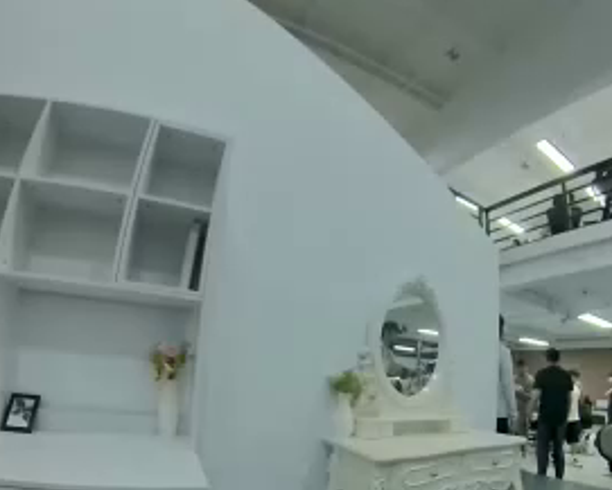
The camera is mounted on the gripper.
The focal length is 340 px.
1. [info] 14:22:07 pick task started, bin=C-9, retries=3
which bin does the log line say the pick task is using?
the log line says it's using bin C-9.
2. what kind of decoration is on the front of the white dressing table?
ornate carved-looking trim
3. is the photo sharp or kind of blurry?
it's kind of blurry, with soft edges and not much fine detail.
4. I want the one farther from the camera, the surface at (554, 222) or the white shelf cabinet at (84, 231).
The surface at (554, 222) is further.
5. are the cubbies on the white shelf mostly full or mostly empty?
they're mostly empty, with just a few book-like things standing in one of them.
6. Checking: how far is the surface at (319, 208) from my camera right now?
It's roughly 1.75 m from the lens.
